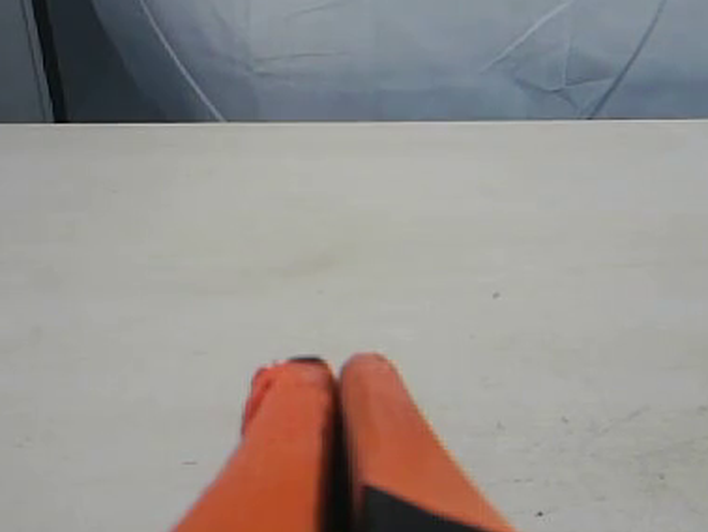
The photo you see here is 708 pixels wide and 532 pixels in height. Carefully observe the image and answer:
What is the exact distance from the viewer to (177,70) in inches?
30.33

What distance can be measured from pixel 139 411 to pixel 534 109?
1.478 feet

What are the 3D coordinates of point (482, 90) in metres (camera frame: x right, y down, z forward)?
(0.103, -0.141, 0.733)

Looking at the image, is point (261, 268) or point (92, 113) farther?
point (92, 113)

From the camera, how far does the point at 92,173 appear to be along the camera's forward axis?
2.010 feet

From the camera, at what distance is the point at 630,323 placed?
1.530ft

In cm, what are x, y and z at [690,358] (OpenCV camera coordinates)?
(15.6, 4.2, 44.2)

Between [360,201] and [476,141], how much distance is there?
12.0 centimetres

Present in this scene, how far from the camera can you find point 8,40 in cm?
102.5

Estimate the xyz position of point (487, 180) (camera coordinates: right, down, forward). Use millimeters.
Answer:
(87, -56, 598)

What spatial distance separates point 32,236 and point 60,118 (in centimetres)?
58.0

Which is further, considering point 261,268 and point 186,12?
point 186,12

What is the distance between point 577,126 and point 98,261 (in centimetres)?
35.5

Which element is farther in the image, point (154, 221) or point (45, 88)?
point (45, 88)

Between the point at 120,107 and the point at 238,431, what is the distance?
0.751m

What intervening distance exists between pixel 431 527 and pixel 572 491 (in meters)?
0.311

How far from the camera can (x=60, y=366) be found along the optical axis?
17.34 inches

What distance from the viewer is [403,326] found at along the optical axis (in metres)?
0.465

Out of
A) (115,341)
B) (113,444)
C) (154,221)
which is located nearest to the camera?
(113,444)

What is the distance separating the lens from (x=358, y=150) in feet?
2.097

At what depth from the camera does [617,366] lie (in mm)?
439

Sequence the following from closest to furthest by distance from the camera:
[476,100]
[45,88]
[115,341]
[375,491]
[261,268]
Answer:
[375,491]
[115,341]
[261,268]
[476,100]
[45,88]

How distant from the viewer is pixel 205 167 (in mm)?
619
